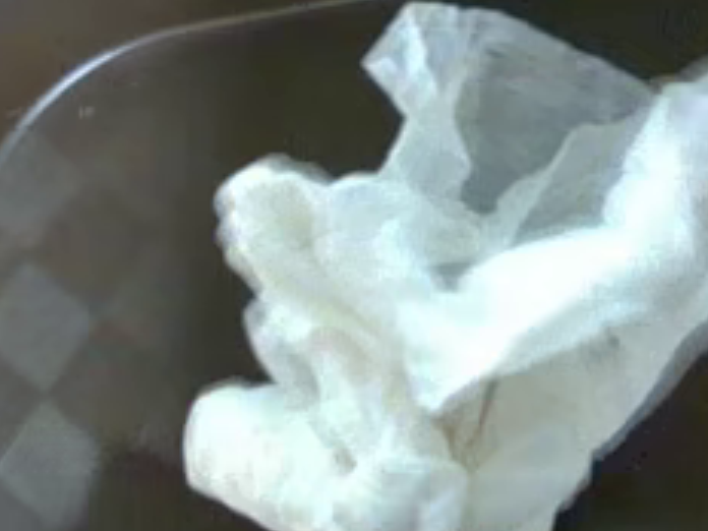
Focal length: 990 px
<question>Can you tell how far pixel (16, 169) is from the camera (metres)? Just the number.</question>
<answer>0.128</answer>
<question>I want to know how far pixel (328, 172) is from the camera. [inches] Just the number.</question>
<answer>4.7</answer>
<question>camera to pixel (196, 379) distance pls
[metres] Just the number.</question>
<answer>0.124</answer>
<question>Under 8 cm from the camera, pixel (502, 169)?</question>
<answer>no</answer>
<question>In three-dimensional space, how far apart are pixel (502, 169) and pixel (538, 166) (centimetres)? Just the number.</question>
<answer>0.4</answer>
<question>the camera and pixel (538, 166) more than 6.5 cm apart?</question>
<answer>yes</answer>
